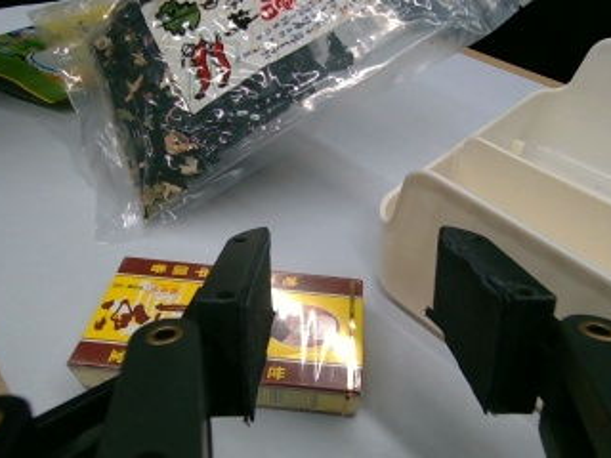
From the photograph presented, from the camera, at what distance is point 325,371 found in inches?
6.68

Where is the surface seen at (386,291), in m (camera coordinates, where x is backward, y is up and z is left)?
(-0.217, -0.033, -0.043)

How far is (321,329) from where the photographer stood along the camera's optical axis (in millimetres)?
184

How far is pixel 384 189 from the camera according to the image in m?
0.293

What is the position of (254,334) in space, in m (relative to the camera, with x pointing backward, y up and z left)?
(-0.080, -0.020, 0.010)

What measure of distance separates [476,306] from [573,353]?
19mm

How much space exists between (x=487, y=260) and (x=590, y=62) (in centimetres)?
28.7

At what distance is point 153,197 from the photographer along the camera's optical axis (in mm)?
256

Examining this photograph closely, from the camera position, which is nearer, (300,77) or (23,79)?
(300,77)

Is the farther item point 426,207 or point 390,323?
point 390,323

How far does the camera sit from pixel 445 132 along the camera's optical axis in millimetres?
353

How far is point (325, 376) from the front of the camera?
16.8 cm

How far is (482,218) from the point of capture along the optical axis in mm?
143

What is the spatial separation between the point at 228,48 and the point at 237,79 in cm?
2.0

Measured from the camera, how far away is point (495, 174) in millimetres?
227

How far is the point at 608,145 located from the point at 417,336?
22.0 cm

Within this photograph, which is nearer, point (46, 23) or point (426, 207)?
point (426, 207)

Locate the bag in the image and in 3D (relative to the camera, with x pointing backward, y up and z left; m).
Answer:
(230, 77), at (-0.240, 0.087, 0.043)
